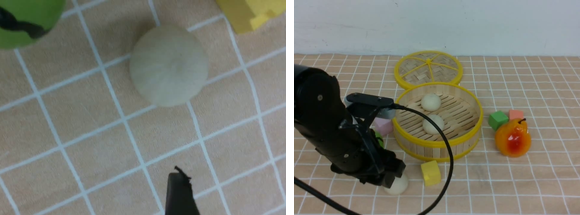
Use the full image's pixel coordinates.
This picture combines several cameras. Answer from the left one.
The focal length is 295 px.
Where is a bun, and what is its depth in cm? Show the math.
Position in the image: (168, 65)
Edges: (136, 89), (201, 42)
Span in the image = √((201 - 136)² + (89 - 42)²) = 80 px
True span ≈ 5.6 cm
Depth = focal length × true span / span in the image = 295 × 5.6 / 80 = 20.6 cm
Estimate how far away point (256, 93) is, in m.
0.221
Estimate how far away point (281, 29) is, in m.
0.218
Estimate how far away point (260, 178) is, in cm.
23.1
